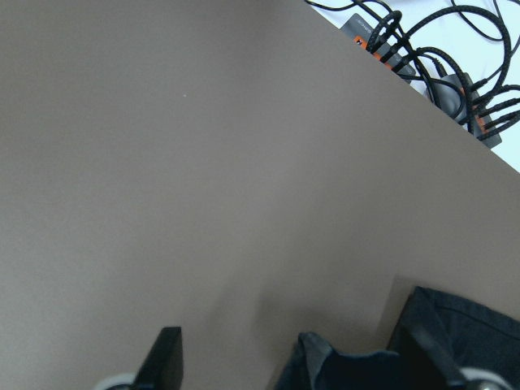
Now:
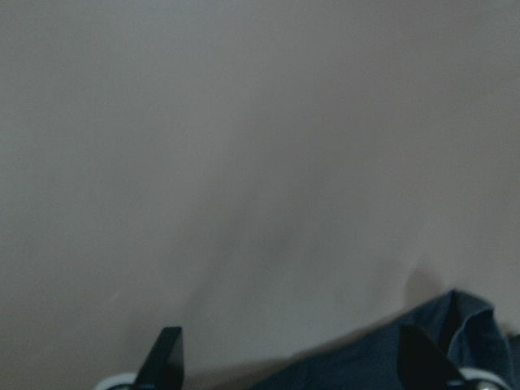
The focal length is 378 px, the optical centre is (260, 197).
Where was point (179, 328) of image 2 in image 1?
on the gripper
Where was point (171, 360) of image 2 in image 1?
on the gripper
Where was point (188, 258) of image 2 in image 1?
out of view
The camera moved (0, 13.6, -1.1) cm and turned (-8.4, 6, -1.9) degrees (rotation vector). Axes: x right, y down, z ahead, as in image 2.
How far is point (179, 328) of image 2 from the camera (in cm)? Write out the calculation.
Same point in image 1: it moves with the camera, so can't triangulate
Estimated depth ≈ 13.3 cm
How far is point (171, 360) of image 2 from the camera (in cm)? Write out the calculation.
Same point in image 1: it moves with the camera, so can't triangulate
Estimated depth ≈ 12.0 cm
